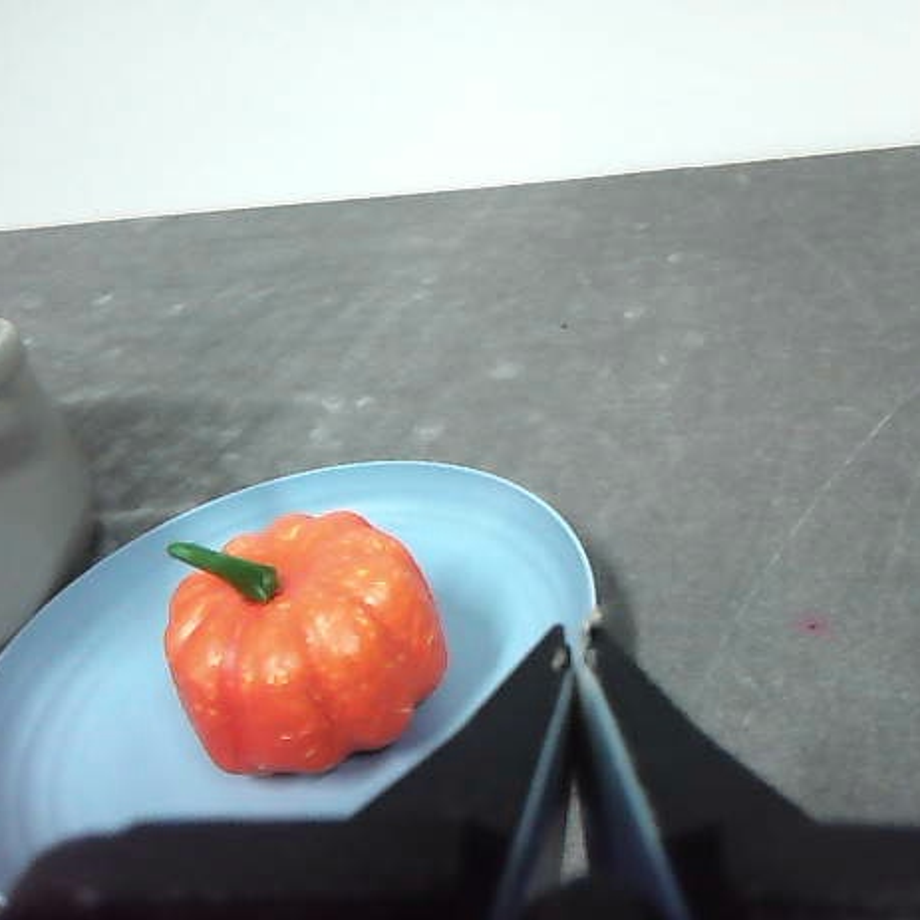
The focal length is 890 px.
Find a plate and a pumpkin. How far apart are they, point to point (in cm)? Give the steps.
Plate: pixel (501, 527), depth ≈ 34.1 cm
Pumpkin: pixel (305, 640), depth ≈ 24.4 cm
Difference in the image plane ≈ 5.2 cm
Depth difference = 34.1 - 24.4 = 9.7 cm
Total distance = √(difference in the image plane² + depth difference²) = √(5.2² + 9.7²) = 11.0 cm
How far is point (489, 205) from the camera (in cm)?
72.5
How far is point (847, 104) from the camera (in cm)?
69.0
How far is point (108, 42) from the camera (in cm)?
76.1
